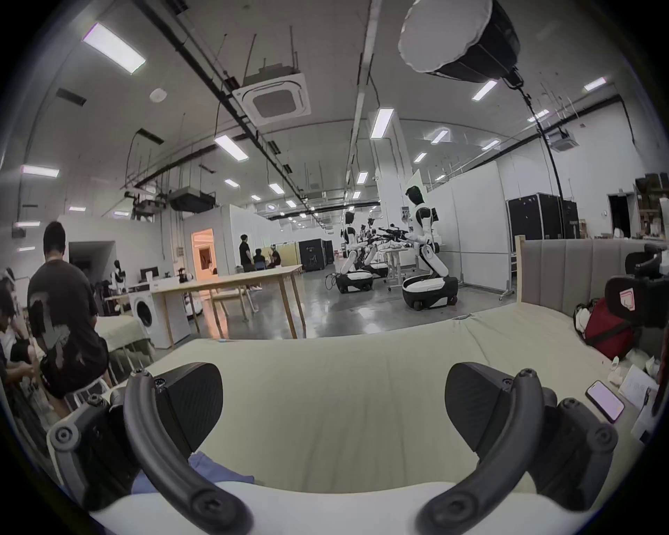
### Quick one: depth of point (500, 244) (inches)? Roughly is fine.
About 78 in.

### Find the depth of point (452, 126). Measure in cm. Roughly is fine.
It's roughly 552 cm from the lens.

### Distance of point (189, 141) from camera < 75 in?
no

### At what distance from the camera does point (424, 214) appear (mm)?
I'd say 2106 mm.

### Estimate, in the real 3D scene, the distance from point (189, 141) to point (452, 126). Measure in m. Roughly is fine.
That's roughly 9.45 m.

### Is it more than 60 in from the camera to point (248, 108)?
yes

